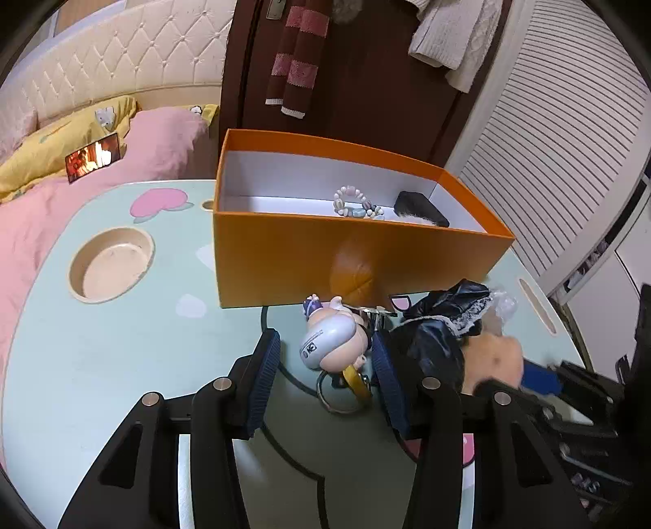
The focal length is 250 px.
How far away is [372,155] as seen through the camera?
22.4cm

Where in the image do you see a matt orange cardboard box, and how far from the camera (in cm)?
(285,261), 12.4 cm

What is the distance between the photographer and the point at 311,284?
144 millimetres

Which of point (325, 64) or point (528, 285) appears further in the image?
point (325, 64)

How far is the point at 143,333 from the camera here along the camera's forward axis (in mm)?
113

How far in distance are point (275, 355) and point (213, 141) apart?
0.792 metres

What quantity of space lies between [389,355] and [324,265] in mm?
60

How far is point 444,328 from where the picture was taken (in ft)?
0.367

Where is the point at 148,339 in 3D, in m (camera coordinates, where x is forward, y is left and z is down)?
(0.111, 0.098, 0.038)

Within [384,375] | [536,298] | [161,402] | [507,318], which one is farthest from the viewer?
[536,298]

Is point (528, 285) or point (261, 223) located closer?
point (261, 223)

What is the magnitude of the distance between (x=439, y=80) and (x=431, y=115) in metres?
0.135

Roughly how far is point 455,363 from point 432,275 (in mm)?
81

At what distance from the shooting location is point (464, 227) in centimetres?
23.3

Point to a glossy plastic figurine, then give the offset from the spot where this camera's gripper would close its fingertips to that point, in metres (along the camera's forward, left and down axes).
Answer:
(334, 342), offset (-0.024, -0.005, -0.004)

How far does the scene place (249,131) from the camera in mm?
175

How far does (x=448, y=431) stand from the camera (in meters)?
0.052

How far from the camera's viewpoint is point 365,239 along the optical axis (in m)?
0.126

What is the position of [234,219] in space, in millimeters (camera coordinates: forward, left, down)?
(98, 37, -22)
